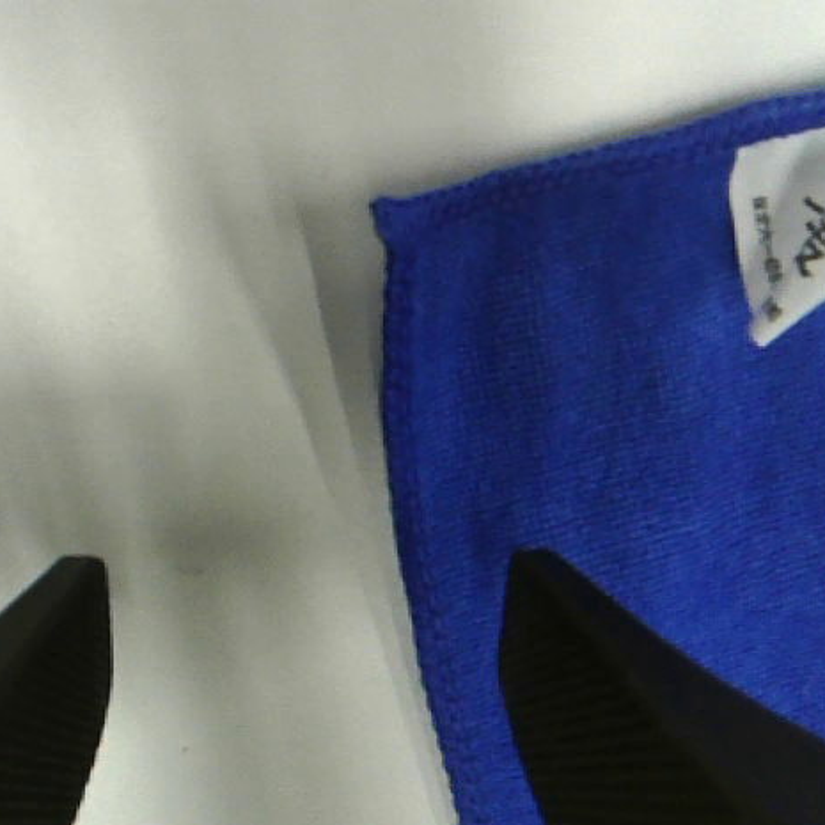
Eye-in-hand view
Poking the tag located at (806, 238) so it moves toward the image's vertical centre line: left or right side? Right.
Suppose the tag located at (806, 238) stays put and the gripper edges left from the camera's view. Does the gap between them shrink? No.
